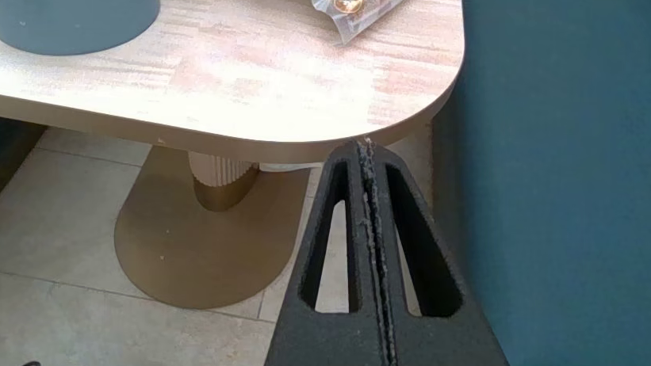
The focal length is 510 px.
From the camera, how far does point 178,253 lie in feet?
3.502

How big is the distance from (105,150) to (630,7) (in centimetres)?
122.4

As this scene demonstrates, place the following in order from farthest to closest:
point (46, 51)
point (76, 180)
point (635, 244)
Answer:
1. point (76, 180)
2. point (635, 244)
3. point (46, 51)

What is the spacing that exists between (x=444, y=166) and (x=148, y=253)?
2.041 ft

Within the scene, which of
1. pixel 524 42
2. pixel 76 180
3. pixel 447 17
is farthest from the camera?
pixel 76 180

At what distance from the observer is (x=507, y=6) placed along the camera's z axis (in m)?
1.048

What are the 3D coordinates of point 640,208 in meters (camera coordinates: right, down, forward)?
(0.452, 0.037, 0.740)

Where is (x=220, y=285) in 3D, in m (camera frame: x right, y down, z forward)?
(-0.216, 0.209, 1.036)

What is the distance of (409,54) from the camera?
0.383 m

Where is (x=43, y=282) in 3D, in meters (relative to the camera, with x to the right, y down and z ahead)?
(-0.556, 0.196, 0.990)

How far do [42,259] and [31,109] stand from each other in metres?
0.835

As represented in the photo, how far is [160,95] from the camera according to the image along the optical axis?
32.4 centimetres

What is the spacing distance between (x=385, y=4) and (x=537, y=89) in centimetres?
58.8

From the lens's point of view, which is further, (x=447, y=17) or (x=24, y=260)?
(x=24, y=260)

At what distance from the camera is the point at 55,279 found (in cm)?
99.7

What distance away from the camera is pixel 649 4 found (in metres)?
1.115

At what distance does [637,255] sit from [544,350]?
212 millimetres

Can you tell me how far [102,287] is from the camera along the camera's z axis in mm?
998

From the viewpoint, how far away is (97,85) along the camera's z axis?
0.322 meters

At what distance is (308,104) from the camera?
335 millimetres

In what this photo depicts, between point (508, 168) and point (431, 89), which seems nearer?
point (431, 89)

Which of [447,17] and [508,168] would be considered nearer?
[447,17]

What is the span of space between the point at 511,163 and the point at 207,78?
0.561 meters
